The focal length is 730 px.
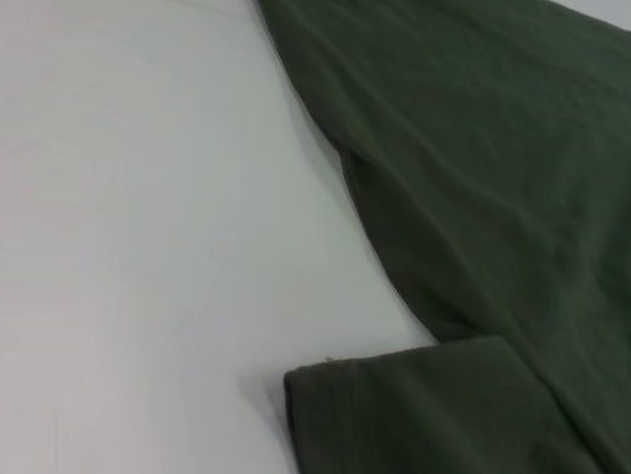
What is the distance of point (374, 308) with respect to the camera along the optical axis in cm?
28.3

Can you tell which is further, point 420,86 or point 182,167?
point 420,86

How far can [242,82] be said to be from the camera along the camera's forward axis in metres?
0.356

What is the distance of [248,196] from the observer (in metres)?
0.297

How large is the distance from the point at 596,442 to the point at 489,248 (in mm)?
106

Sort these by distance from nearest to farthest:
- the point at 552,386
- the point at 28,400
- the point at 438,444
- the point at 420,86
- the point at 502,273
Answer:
the point at 28,400
the point at 438,444
the point at 552,386
the point at 502,273
the point at 420,86

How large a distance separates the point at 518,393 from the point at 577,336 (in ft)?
0.190

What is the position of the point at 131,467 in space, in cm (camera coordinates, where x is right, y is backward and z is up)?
(-4.9, -19.8, -6.2)

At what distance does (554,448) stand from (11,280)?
0.634ft

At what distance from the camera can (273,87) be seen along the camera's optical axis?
36.6cm

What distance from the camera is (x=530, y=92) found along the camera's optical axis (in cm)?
51.0

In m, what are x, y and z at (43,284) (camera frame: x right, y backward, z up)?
(-0.083, -0.224, -0.014)

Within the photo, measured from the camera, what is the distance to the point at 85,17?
0.334 m

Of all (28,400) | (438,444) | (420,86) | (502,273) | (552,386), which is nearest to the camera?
(28,400)

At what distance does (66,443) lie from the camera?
0.194 m

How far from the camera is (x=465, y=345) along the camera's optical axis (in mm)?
284

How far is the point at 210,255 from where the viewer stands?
0.865 feet

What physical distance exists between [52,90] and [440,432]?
0.195 metres

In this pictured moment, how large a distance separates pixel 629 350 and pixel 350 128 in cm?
16.3

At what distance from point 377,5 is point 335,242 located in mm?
258

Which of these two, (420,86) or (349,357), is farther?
(420,86)

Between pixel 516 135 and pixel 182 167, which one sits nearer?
pixel 182 167

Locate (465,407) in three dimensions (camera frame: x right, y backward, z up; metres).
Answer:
(0.053, -0.262, -0.060)
